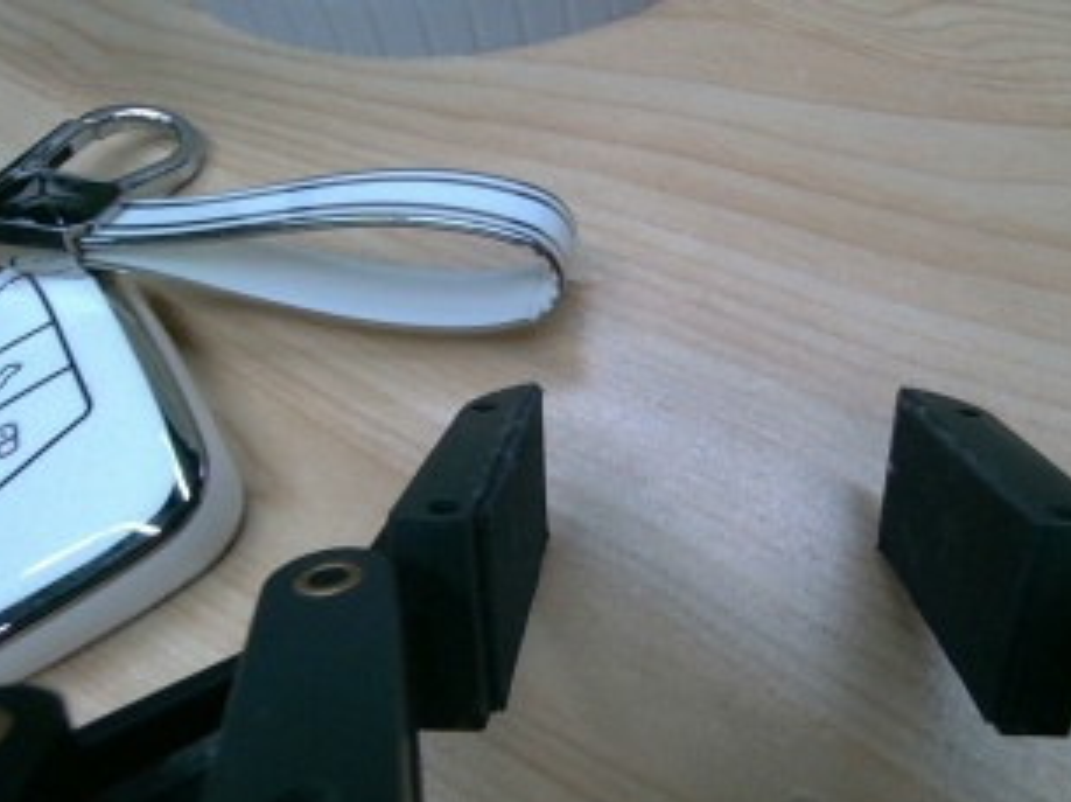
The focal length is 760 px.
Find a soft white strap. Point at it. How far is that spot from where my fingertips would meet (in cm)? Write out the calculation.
Where the fingertips would meet: at (713, 464), depth ≈ 11.2 cm
Soft white strap: at (194, 239), depth ≈ 11.6 cm
Ahead = object depth - fingertip depth = 11.6 - 11.2 = 0.4 cm
Right of the fingertips ≈ -7.9 cm
Down from the fingertips ≈ -3.4 cm
Distance = √(ahead² + right² + down²) = √(0.4² + (-7.9)² + (-3.4)²) = 8.6 cm
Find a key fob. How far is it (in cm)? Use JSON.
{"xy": [75, 488], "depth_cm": 9.8}
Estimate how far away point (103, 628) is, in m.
0.101
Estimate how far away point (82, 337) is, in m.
0.110
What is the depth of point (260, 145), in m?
0.153
